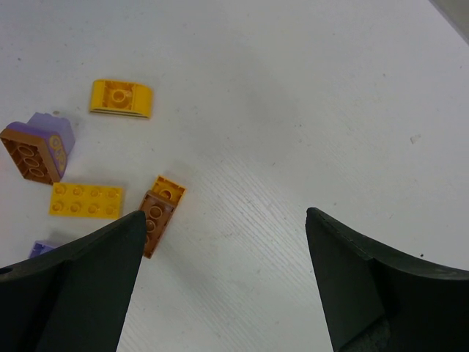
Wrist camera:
Question: how far from the yellow plate located at x=86, y=200 are the gripper tips right now
I need it in centimeters.
Answer: 18.9

Question: which way to nudge the arm for the brown brick located at x=29, y=152, left or right
Answer: left

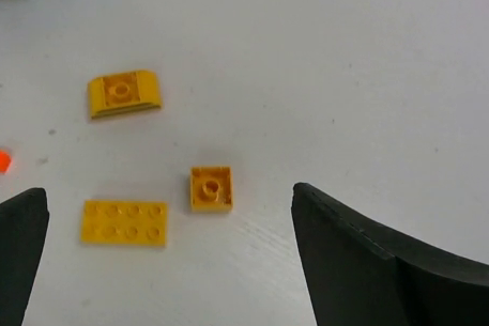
Question: how far from the flat plate located at x=124, y=222 are the gripper tips right now
I need it in centimeters.
Answer: 17.6

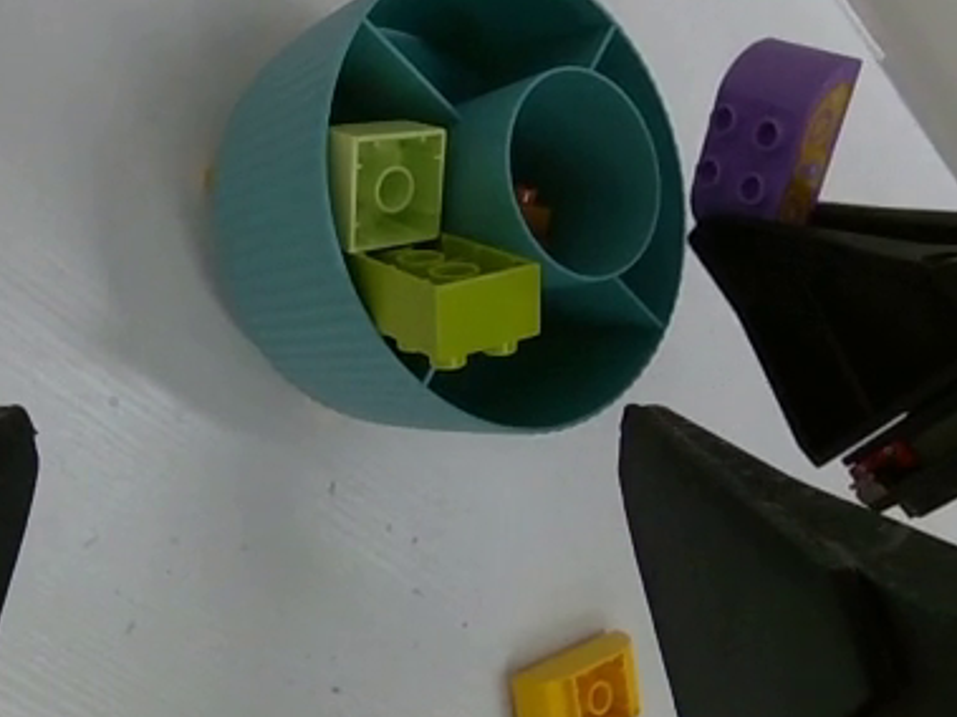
Question: how far from the dish located at x=289, y=231 are the gripper tips right now
I need it in centimeters.
Answer: 13.6

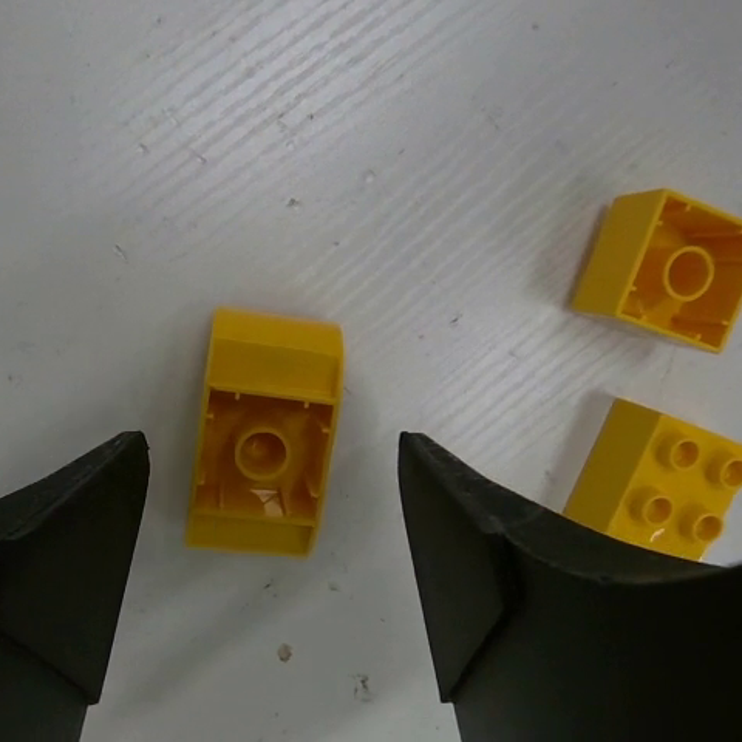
Question: how far from the upturned yellow brick located at x=260, y=452 are the gripper tips right now
I need it in centimeters.
Answer: 0.5

